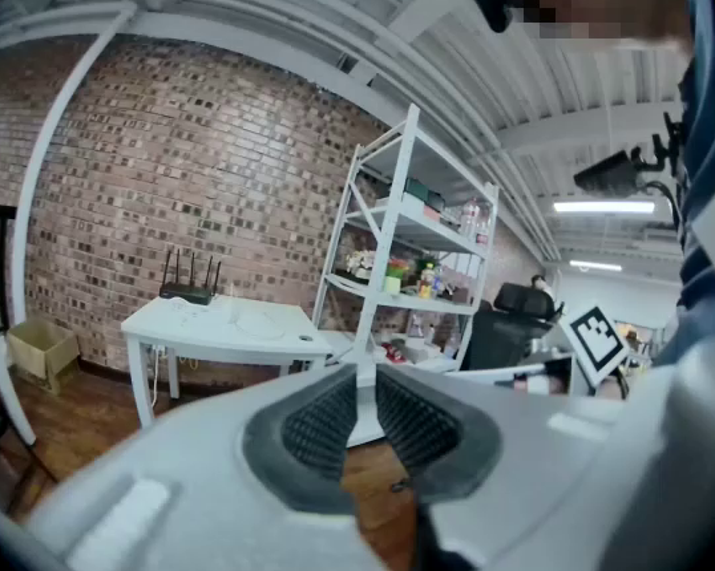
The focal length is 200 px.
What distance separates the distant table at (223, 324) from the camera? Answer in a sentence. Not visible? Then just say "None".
It's 739 millimeters away.
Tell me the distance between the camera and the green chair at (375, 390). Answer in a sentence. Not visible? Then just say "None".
None
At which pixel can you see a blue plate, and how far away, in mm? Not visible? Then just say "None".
None
